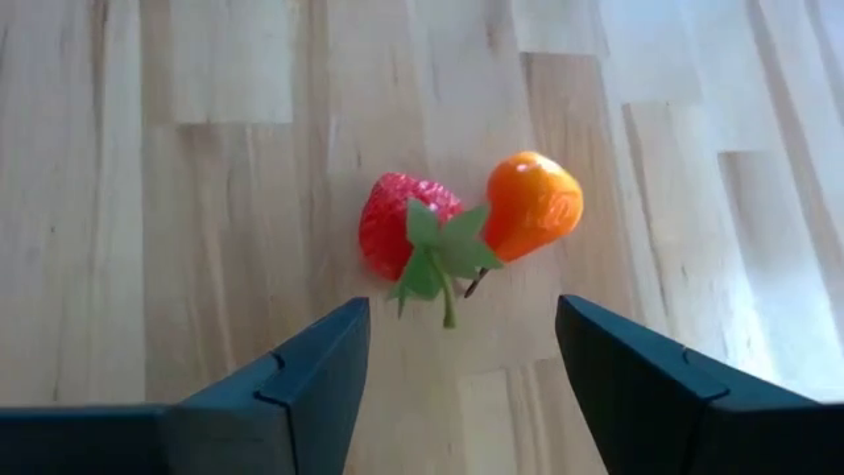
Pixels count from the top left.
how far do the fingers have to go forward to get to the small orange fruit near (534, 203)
Roughly 2.9 cm.
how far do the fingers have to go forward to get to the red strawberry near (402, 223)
Roughly 1.3 cm.
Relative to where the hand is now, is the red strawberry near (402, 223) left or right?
Left, judging by the image.
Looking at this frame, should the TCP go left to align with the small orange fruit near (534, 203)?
no
